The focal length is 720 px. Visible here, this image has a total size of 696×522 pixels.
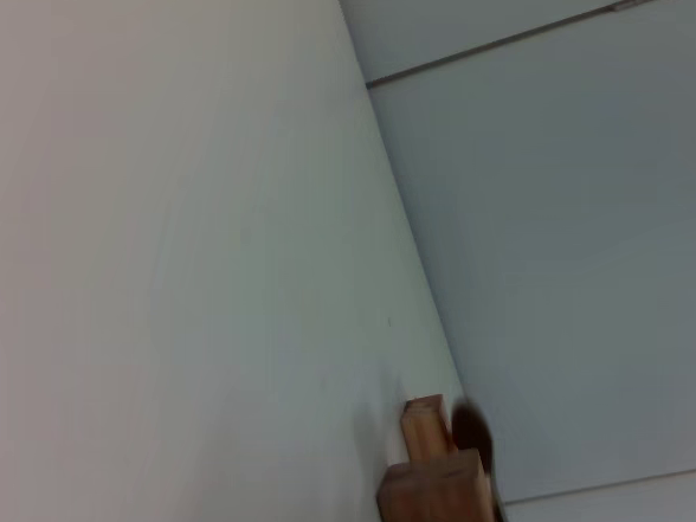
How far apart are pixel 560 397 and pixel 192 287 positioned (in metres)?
0.515

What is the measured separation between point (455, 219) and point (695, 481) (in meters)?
0.317

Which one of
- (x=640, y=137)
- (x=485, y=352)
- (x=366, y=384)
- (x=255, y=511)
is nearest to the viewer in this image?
(x=255, y=511)

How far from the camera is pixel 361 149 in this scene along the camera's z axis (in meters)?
0.388

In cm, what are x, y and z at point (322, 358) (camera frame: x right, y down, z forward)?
(-0.7, 2.6, 19.6)

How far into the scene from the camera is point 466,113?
0.488 metres

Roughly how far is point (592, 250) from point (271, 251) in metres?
0.400

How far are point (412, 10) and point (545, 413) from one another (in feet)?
1.115

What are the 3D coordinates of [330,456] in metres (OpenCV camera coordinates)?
(-0.004, 0.048, 0.178)

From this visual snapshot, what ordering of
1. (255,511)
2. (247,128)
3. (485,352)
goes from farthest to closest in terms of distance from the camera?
1. (485,352)
2. (247,128)
3. (255,511)

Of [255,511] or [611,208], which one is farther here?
[611,208]

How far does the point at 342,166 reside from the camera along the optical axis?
313mm

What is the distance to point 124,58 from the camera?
0.411 ft

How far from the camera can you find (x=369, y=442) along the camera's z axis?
22.3cm

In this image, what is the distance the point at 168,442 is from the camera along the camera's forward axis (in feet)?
0.341

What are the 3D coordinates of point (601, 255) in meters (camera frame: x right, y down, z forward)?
(0.184, -0.004, 0.526)

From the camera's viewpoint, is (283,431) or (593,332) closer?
(283,431)

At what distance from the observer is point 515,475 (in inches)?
24.94

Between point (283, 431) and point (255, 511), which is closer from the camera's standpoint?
point (255, 511)

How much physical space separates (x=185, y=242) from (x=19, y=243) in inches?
1.80

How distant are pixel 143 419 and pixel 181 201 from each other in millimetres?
46

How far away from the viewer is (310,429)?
0.169 metres

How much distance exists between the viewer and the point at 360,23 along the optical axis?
1.529 feet
